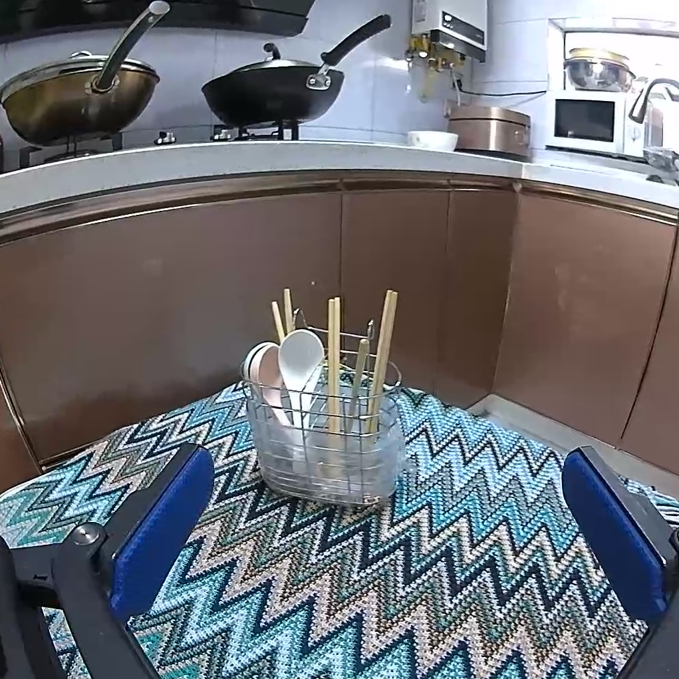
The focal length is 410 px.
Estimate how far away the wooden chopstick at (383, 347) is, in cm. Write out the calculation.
Physical span ≈ 12.7 cm
Opposite edges: (370, 432), (392, 290)
Span in the image = √((392 - 370)² + (432 - 290)²) = 144 px
Depth = focal length × physical span / span in the image = 410 × 12.7 / 144 = 36.2 cm
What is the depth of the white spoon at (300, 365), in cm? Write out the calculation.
Physical span ≈ 8.9 cm
Opposite edges: (297, 426), (302, 329)
Span in the image = √((302 - 297)² + (426 - 329)²) = 97 px
Depth = focal length × physical span / span in the image = 410 × 8.9 / 97 = 37.6 cm
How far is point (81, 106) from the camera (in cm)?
44.7
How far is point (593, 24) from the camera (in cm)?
114.4
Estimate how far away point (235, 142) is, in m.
0.486
